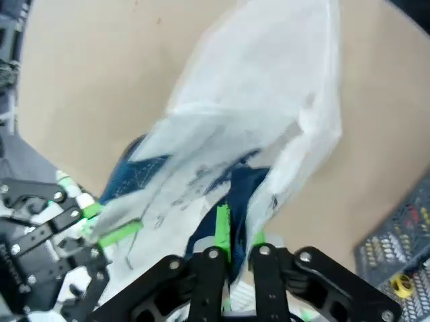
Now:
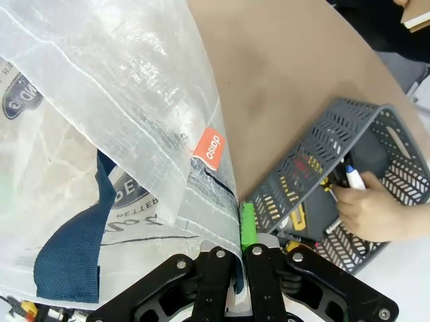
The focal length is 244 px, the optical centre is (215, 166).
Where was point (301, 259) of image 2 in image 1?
on the gripper
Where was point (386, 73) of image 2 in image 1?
out of view
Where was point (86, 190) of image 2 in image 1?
hidden
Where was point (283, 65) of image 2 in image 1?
[404, 119]
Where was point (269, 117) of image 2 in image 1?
[390, 168]
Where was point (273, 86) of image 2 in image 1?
[395, 139]
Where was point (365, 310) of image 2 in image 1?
on the gripper
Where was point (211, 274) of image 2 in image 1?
on the gripper
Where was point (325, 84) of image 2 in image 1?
out of view
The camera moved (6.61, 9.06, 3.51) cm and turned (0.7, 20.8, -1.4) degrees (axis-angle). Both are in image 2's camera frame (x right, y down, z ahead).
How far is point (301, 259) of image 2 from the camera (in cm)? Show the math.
Match in image 1: it moves with the camera, so can't triangulate
Depth ≈ 9.6 cm
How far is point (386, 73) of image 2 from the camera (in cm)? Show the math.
Match in image 1: out of view, so can't triangulate
Depth ≈ 34.3 cm
